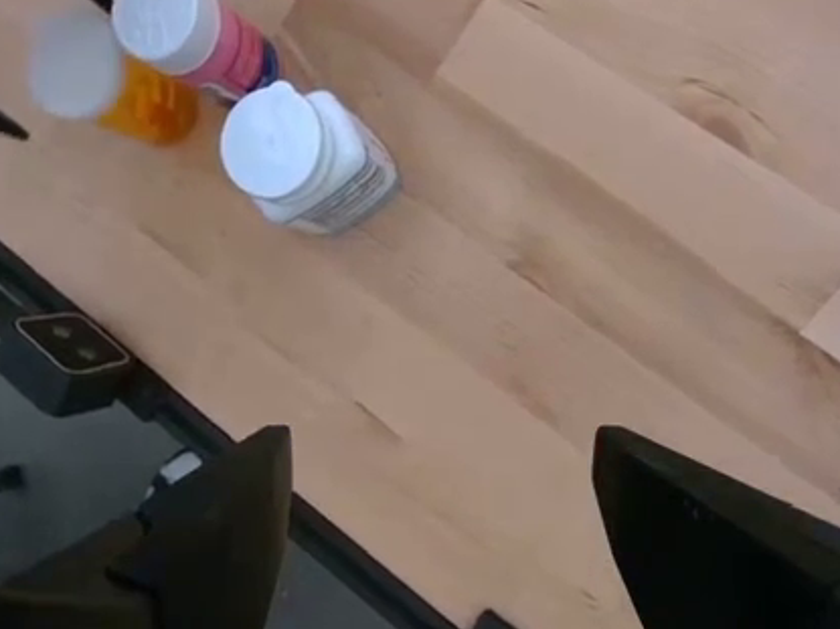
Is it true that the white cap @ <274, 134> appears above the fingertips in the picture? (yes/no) yes
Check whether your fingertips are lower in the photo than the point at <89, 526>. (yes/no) no
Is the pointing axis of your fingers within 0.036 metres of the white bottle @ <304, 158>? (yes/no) no
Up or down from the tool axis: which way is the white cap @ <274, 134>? up
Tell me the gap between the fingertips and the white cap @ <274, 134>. ~160 millimetres
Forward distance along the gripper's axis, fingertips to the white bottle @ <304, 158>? ~141 millimetres
